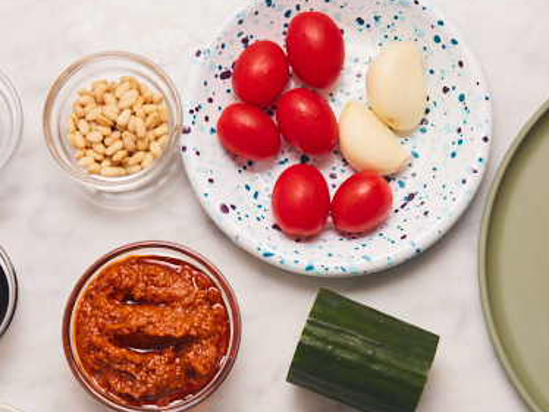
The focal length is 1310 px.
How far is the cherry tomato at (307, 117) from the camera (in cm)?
73.5
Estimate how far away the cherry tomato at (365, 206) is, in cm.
72.6
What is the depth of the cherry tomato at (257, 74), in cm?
73.7
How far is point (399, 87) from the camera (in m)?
0.73
